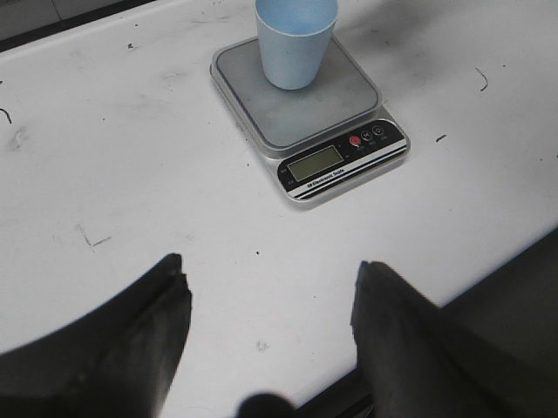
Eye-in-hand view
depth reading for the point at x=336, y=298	37.9 cm
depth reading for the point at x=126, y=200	41.5 cm
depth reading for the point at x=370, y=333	10.9 cm
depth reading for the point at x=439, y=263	39.9 cm
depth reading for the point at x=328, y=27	36.4 cm
